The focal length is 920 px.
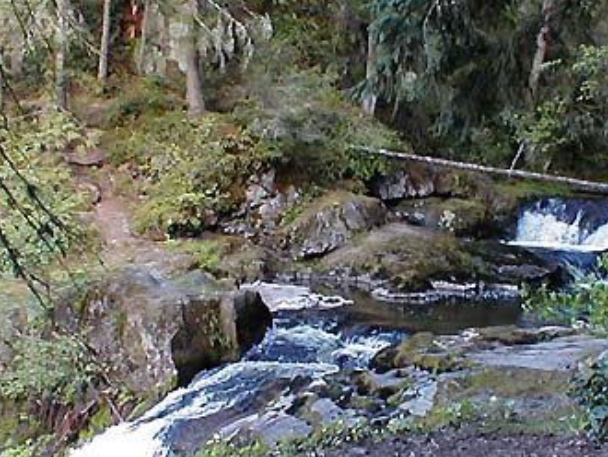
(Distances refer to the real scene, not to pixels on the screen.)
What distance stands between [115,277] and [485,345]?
188 inches

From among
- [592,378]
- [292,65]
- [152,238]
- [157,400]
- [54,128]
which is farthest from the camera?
[292,65]

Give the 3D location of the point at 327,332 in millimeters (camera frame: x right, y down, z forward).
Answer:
(326, 1464, 12946)

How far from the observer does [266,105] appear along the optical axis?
1983 cm

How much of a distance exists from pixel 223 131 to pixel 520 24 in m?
11.4

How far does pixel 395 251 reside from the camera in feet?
55.0

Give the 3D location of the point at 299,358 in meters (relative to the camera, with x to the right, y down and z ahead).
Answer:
(-0.06, 1.67, 11.83)

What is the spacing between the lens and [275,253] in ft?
58.2

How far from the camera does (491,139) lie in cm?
2305

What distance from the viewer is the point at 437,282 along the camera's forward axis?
630 inches

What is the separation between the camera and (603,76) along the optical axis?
21.0 metres

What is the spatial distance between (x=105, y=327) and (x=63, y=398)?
43.5 inches

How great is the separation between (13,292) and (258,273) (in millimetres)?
5305

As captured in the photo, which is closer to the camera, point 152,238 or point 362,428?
point 362,428

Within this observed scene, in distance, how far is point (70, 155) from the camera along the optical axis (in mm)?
19800

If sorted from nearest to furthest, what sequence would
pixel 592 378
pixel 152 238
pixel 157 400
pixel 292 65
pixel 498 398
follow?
pixel 592 378, pixel 498 398, pixel 157 400, pixel 152 238, pixel 292 65

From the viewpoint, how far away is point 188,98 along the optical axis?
21.2 meters

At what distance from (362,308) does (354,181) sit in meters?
5.92

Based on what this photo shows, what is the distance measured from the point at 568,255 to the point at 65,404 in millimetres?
10393

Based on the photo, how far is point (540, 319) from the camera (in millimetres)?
13518

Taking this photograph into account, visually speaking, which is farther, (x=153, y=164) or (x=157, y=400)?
(x=153, y=164)

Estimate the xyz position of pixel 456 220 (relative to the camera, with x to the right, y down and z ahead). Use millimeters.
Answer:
(3149, -173, 19010)

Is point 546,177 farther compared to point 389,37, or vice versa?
point 546,177
